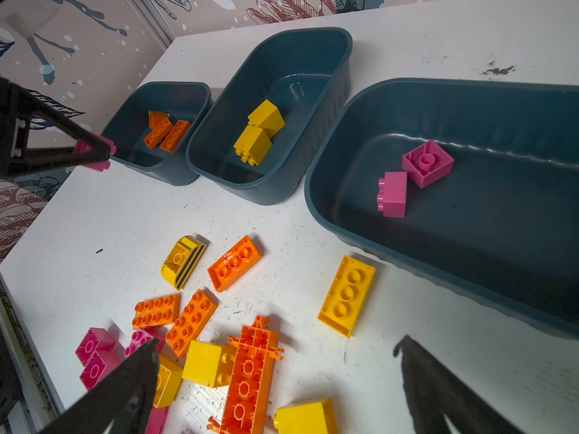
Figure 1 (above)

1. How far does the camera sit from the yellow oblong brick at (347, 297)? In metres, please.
0.232 m
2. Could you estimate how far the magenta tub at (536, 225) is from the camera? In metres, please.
0.210 m
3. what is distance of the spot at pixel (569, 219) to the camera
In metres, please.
0.203 m
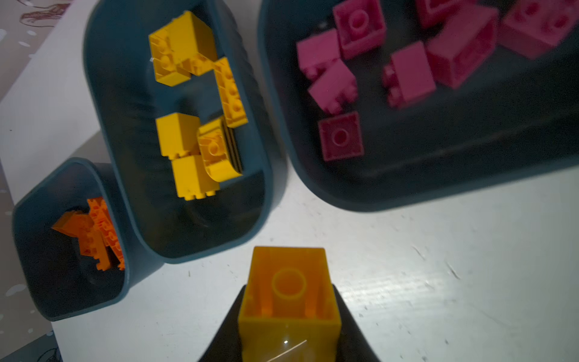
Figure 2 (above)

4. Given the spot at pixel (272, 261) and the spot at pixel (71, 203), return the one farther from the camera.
the spot at pixel (71, 203)
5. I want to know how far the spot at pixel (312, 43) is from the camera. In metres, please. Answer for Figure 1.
0.348 m
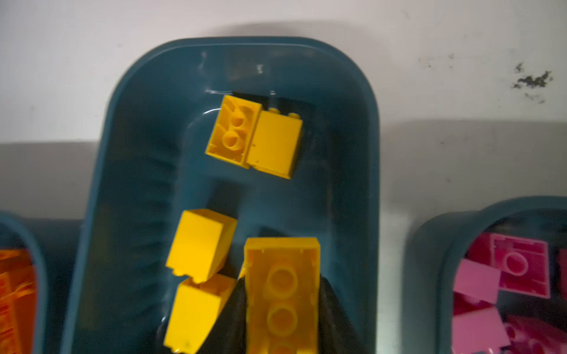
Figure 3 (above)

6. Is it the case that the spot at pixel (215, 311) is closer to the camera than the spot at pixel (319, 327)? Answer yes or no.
no
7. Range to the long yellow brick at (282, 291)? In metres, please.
0.080 m
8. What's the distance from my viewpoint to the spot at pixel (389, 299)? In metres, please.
0.150 m
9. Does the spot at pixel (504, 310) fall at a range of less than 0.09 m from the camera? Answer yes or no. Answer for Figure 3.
no
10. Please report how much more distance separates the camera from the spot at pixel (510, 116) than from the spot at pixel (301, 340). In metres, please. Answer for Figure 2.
0.082 m
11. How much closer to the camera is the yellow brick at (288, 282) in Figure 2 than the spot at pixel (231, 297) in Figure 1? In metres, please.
0.207 m
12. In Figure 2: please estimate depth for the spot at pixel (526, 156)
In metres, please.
0.112 m
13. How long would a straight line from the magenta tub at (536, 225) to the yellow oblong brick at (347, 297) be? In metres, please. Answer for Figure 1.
0.165 m
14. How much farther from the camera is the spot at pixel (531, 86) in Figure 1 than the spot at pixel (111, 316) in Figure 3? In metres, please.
0.065 m
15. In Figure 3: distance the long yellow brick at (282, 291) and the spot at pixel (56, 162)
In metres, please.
0.264 m
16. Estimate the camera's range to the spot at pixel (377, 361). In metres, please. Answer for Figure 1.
0.212 m
